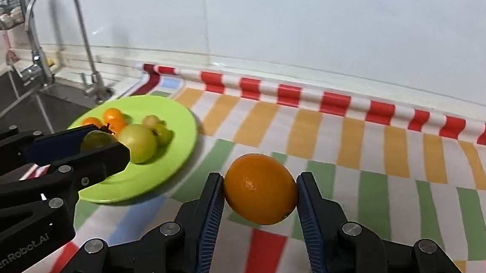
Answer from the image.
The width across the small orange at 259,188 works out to 3.4 centimeters.
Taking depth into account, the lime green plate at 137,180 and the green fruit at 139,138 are 5.1 centimeters apart.
